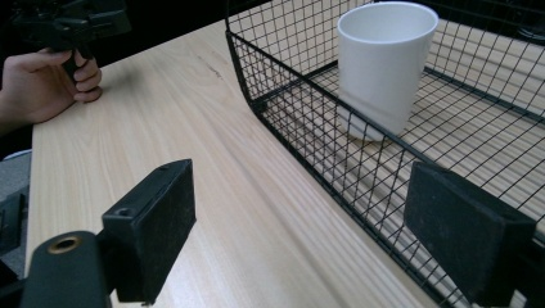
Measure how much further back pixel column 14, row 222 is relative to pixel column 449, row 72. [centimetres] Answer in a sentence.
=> Taking pixel column 449, row 72 as the reference, pixel column 14, row 222 is farther away by 78.7 cm.
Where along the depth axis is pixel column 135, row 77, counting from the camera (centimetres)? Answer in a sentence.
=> The depth at pixel column 135, row 77 is 45.3 cm.
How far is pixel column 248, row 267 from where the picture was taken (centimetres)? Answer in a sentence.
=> Looking through the camera, pixel column 248, row 267 is about 21.5 cm away.
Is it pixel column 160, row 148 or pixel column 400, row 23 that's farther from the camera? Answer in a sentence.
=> For pixel column 160, row 148 versus pixel column 400, row 23, the deeper object is pixel column 160, row 148.
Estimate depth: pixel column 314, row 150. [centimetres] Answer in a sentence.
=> The distance from the camera to pixel column 314, row 150 is 28.2 cm.
